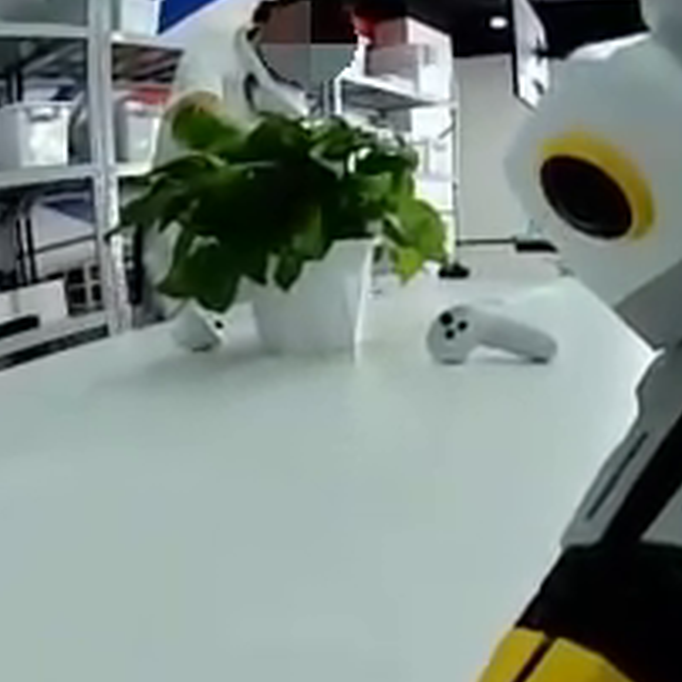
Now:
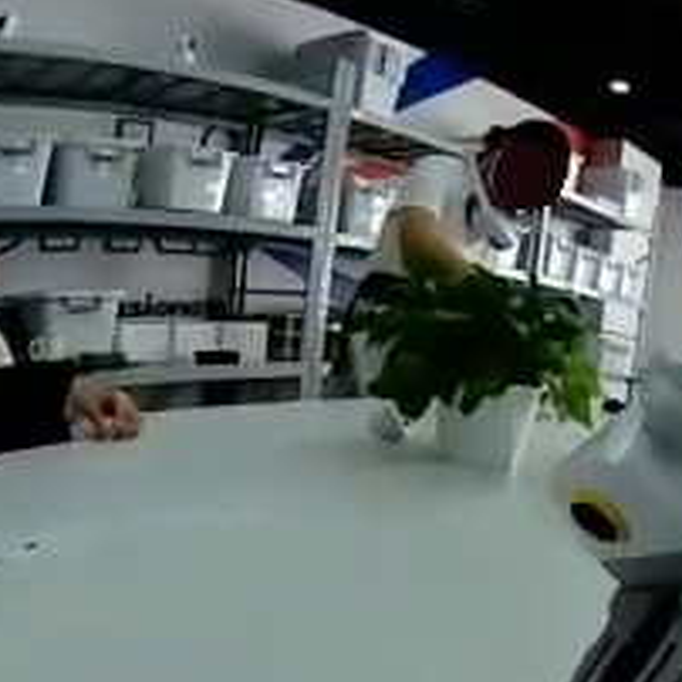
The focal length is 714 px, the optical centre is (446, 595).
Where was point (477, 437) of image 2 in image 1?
[306, 315]
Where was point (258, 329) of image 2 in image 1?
[54, 287]
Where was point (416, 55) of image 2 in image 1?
out of view
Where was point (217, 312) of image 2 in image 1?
[9, 281]
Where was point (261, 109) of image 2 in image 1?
[17, 58]
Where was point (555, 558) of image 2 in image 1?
[449, 436]
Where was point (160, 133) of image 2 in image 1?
out of view
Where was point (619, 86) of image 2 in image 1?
out of view
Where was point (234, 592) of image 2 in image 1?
out of view
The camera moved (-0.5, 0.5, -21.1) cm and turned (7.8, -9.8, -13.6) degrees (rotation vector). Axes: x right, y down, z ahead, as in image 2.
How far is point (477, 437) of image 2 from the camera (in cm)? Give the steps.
Match in image 1: (306, 315)
Lens distortion: too large to triangulate
Depth ≈ 99.1 cm
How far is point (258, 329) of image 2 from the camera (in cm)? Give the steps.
Match in image 1: (54, 287)
Lens distortion: too large to triangulate
Depth ≈ 275.6 cm
